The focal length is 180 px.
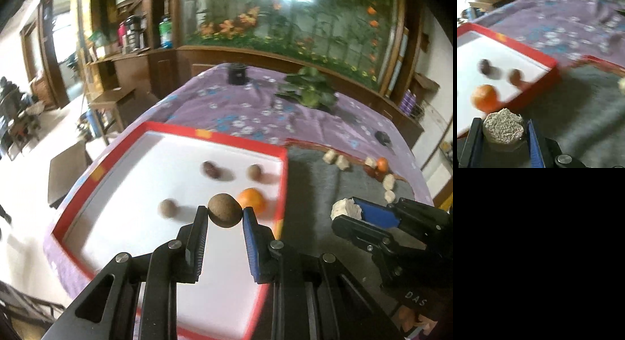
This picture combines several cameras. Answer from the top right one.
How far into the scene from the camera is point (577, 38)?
1.139 feet

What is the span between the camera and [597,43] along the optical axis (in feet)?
1.08

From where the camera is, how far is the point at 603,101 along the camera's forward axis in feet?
0.76

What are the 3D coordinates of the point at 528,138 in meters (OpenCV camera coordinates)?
(-0.006, 0.033, 0.108)

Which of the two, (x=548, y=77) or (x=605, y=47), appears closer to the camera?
(x=548, y=77)

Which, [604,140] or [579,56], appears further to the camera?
[579,56]

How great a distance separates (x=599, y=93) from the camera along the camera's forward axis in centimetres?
24.2

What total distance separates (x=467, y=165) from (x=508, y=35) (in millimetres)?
339

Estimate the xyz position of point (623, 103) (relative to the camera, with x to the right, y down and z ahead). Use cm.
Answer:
(10.9, 2.6, 22.4)

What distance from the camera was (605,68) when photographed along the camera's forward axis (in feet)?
0.88

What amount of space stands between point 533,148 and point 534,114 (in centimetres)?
12.9

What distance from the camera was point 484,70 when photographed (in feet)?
0.89

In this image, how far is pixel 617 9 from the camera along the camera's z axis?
43.1 centimetres

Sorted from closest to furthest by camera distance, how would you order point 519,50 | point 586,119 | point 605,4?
point 586,119 < point 519,50 < point 605,4

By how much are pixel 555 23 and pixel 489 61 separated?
0.18 metres

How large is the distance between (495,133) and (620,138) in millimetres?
153

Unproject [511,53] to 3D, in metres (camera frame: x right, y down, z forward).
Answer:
(-0.052, -0.053, 0.316)

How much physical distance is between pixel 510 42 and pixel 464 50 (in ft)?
0.33

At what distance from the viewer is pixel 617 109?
21.9 cm

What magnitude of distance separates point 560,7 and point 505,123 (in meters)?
0.42

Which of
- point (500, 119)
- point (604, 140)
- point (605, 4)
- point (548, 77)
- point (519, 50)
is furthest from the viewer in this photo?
point (605, 4)

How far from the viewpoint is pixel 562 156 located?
0.08m

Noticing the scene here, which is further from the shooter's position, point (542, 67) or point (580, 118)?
point (542, 67)
